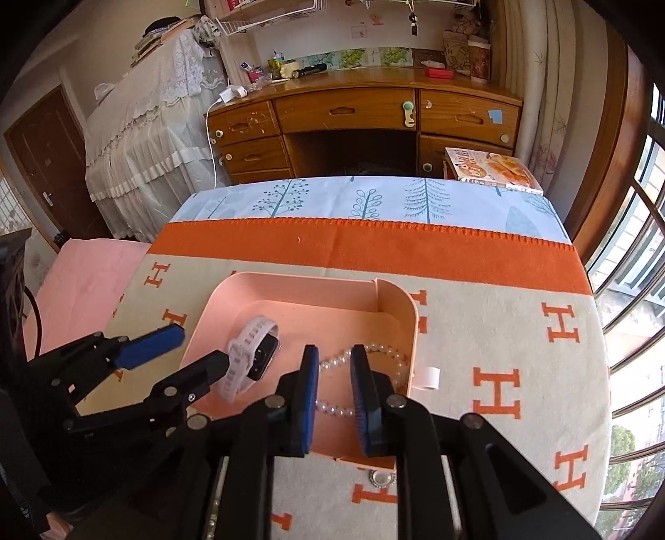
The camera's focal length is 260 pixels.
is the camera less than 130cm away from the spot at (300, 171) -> Yes.
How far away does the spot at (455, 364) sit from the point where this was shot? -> 18.8cm.
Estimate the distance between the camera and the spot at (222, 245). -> 32.6cm.
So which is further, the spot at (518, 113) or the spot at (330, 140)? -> The spot at (330, 140).
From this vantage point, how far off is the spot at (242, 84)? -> 90.5cm.
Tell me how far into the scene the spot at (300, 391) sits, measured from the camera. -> 8.5cm.
